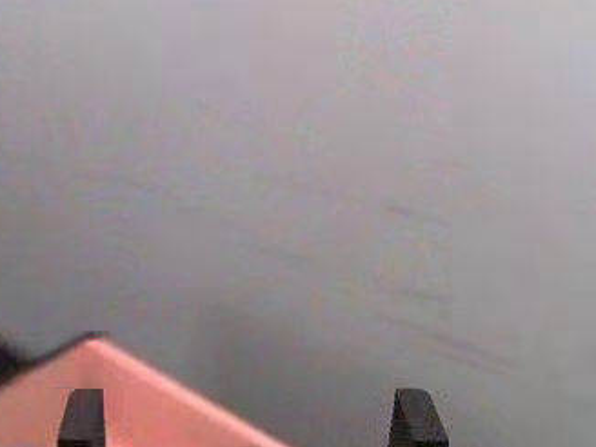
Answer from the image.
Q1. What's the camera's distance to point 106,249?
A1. 0.479m

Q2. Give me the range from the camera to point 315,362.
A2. 0.418m

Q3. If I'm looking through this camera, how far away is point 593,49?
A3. 0.293m

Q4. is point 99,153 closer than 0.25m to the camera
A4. no

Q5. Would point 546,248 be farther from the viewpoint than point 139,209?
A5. no

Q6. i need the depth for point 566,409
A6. 0.351m

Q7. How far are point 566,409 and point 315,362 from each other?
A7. 0.132m

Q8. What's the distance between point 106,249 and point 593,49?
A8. 0.321m

